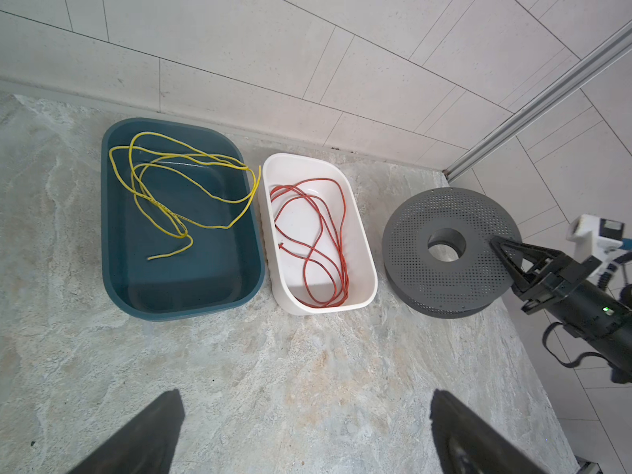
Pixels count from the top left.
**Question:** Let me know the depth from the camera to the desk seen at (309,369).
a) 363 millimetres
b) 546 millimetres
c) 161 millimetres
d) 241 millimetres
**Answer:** a

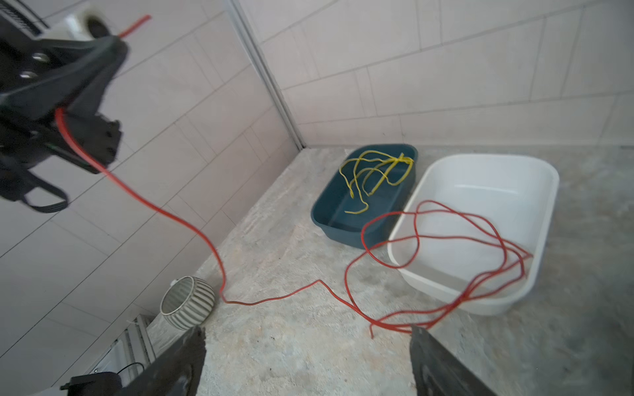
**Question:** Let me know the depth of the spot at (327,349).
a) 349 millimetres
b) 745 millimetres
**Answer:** a

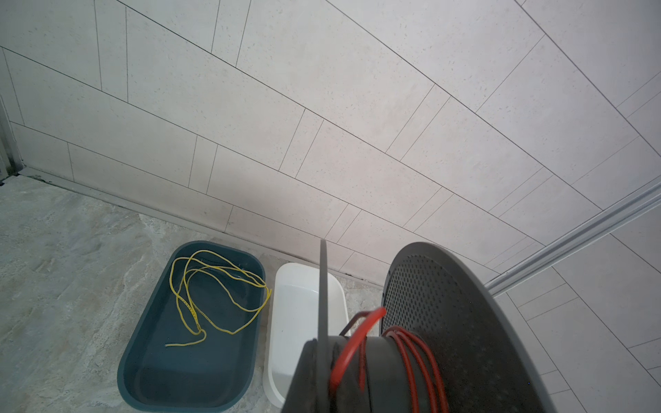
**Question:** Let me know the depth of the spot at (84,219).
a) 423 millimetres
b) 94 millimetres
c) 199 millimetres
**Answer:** a

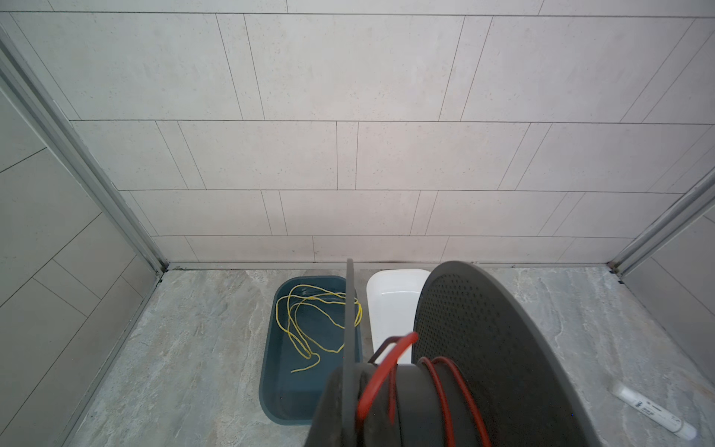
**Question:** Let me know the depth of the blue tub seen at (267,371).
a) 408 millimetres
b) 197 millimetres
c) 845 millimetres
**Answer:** a

